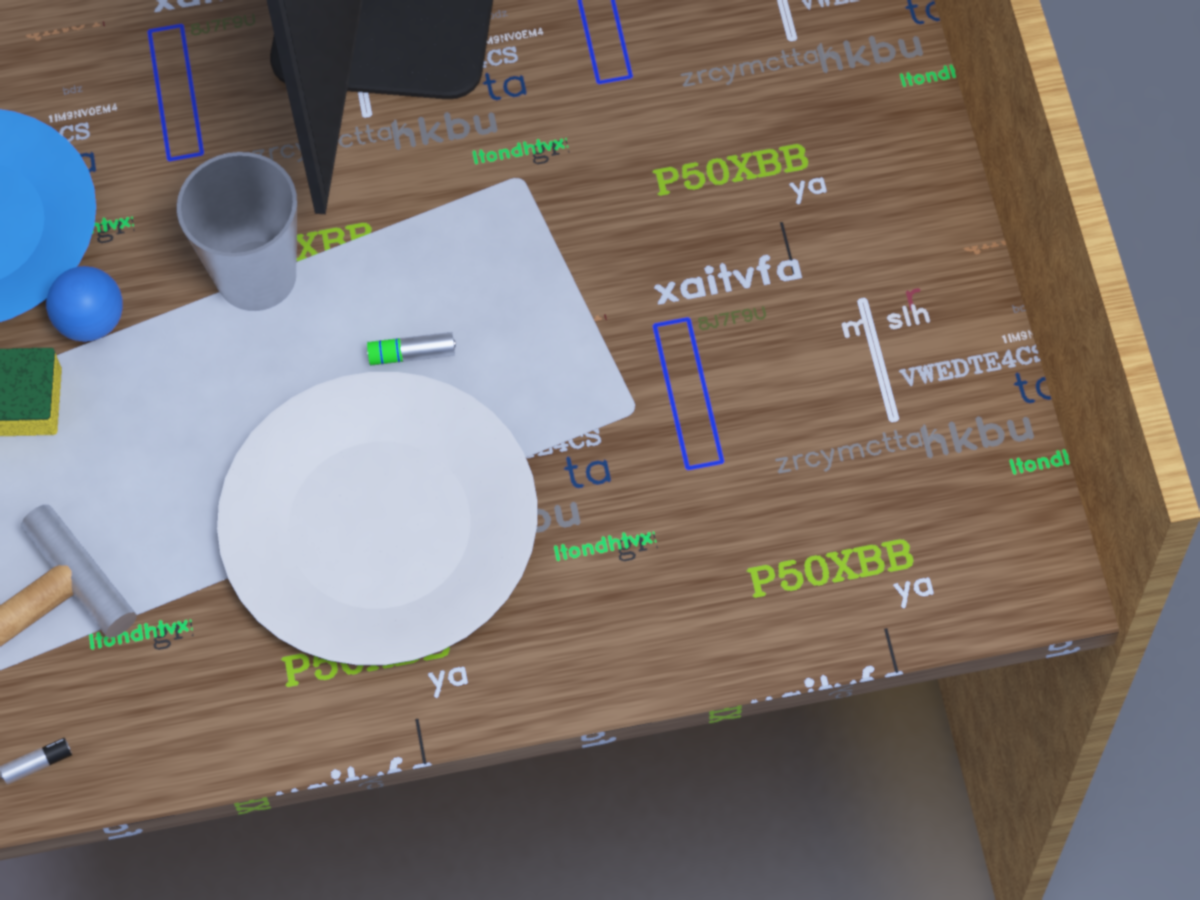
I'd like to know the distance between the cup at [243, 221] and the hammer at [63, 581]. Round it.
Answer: about 32 cm
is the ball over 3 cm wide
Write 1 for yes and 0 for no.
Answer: 1
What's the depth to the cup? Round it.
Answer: about 219 cm
